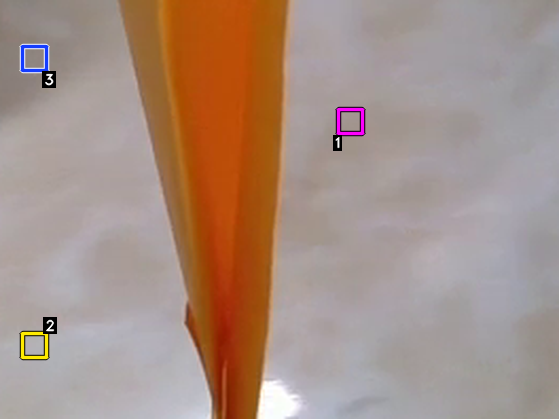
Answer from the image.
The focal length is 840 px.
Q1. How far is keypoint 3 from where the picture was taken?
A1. Roughly 206 millimetres.

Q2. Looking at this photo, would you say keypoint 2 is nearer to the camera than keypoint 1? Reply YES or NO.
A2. YES.

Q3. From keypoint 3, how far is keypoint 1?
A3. Roughly 100 millimetres.

